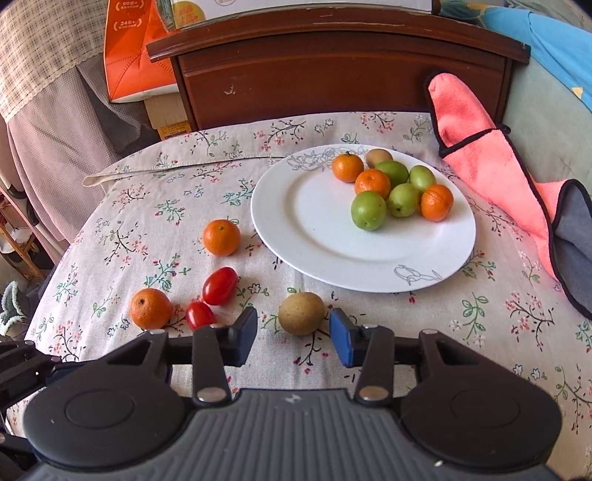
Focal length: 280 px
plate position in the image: [311, 229]
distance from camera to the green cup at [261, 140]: No green cup visible.
